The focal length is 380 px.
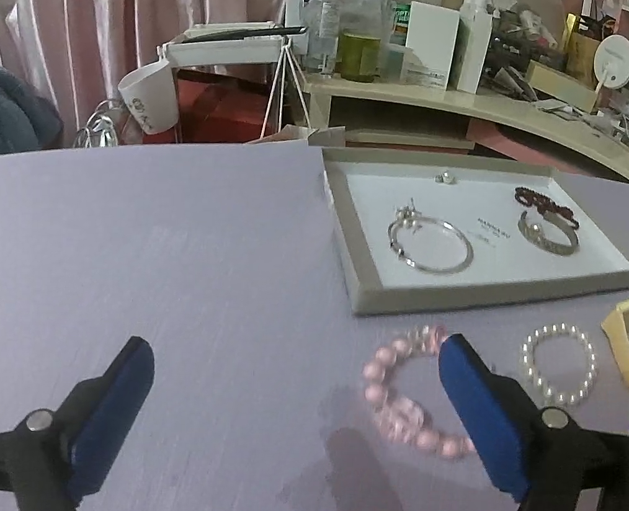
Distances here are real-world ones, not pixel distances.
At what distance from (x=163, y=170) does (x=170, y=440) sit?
11.11 inches

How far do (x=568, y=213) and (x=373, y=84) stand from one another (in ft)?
1.61

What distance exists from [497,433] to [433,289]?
0.515 ft

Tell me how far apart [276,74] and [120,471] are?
2.040 ft

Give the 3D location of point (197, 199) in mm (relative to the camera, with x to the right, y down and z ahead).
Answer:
(-104, -49, 327)

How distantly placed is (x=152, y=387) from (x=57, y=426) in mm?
133

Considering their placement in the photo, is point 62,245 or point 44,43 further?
point 44,43

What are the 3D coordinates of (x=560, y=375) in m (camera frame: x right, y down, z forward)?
(0.164, 0.081, 0.206)

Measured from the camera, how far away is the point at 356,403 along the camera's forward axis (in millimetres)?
192

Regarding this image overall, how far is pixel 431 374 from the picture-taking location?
8.17 inches

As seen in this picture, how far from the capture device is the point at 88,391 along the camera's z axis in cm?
7.5

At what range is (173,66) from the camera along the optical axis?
1.866ft

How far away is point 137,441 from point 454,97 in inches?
32.29

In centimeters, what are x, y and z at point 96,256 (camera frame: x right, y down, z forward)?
(-16.7, 0.2, 25.9)

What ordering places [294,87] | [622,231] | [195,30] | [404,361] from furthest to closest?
[195,30]
[294,87]
[622,231]
[404,361]

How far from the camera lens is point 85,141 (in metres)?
0.70

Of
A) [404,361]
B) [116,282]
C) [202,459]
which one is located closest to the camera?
[202,459]

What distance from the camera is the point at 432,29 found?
685 millimetres

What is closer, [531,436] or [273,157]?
[531,436]

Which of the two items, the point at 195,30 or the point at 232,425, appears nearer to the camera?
the point at 232,425

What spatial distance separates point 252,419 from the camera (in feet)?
0.59

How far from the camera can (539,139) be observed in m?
0.74

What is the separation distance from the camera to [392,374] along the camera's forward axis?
207mm
